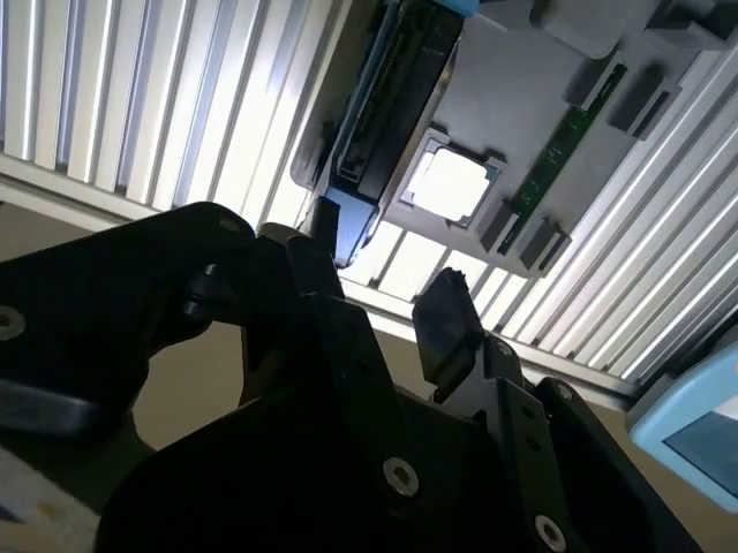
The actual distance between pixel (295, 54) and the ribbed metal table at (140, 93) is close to 0.105 m.
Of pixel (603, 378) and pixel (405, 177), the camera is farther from pixel (603, 378).
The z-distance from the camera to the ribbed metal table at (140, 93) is 0.292 m.
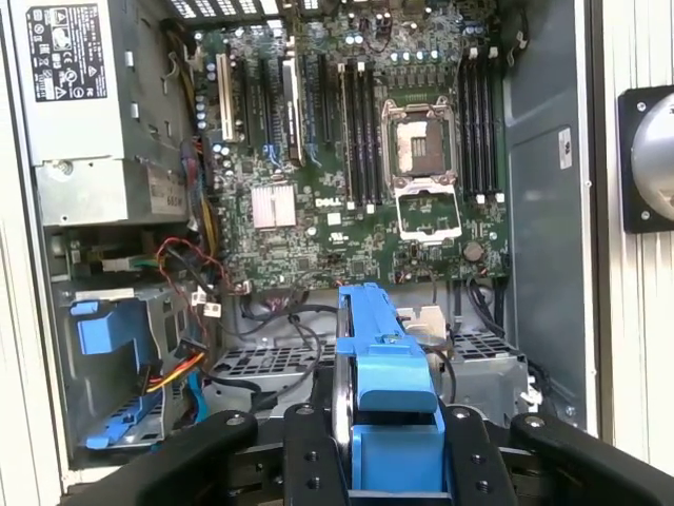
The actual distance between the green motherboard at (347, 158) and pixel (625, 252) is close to 0.340 m.
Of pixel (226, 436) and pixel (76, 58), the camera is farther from pixel (76, 58).
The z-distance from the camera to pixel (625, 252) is 0.479 m.
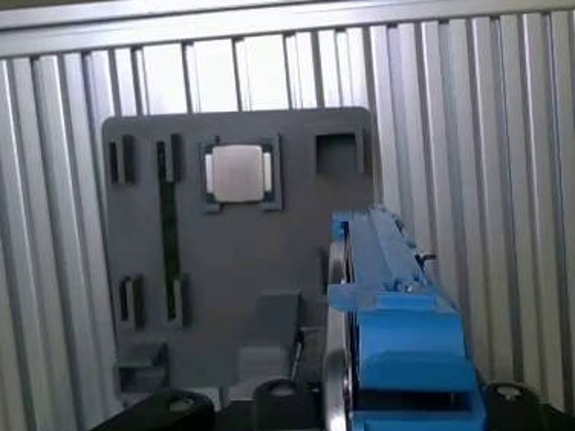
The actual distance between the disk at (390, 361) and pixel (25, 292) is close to 0.441 m.
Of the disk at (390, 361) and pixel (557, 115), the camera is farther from pixel (557, 115).
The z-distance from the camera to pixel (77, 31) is 0.465 m.
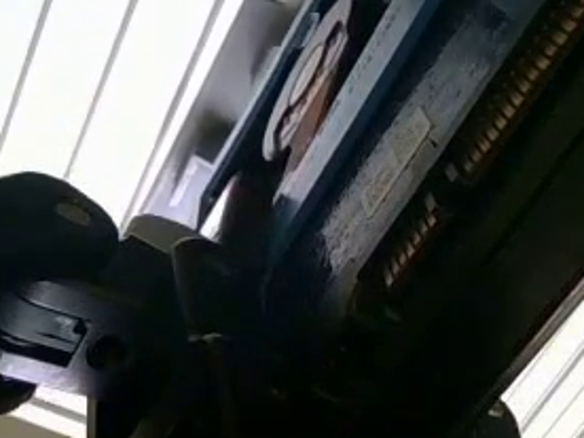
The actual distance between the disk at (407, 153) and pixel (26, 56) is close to 0.385 m.
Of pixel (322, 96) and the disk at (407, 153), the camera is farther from pixel (322, 96).
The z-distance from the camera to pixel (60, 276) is 0.105 m.
